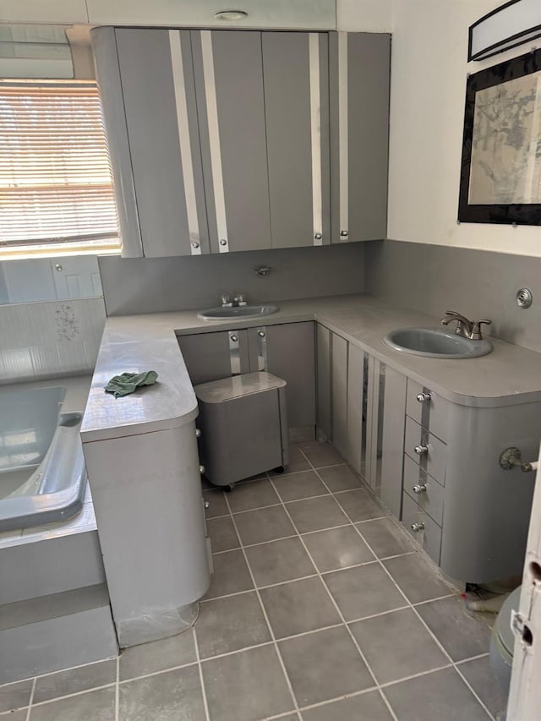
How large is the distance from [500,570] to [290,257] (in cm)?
209

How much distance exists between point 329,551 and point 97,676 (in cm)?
96

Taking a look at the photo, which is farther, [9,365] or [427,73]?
[9,365]

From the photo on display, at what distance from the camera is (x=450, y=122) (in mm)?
2279

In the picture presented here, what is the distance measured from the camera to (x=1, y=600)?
1.57 meters

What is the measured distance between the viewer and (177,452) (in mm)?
1562

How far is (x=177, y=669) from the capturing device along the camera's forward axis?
158cm

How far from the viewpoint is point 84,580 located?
1616mm

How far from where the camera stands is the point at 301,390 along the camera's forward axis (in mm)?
2912

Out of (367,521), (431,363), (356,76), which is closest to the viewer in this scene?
(431,363)

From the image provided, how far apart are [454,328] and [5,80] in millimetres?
2582

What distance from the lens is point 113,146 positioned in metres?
2.51

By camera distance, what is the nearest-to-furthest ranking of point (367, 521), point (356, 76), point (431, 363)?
point (431, 363)
point (367, 521)
point (356, 76)

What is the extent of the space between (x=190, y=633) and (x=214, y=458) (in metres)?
0.87

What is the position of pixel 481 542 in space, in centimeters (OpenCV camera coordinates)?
(72, 62, 171)

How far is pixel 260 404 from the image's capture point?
2.50 m

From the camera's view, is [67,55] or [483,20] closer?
[483,20]

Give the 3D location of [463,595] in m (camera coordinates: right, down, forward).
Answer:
(0.70, 0.85, 1.80)

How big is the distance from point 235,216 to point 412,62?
46.4 inches

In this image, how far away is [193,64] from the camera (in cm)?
248

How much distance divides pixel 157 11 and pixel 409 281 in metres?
1.85

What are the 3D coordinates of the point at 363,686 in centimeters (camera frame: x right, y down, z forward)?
(28, 98, 149)
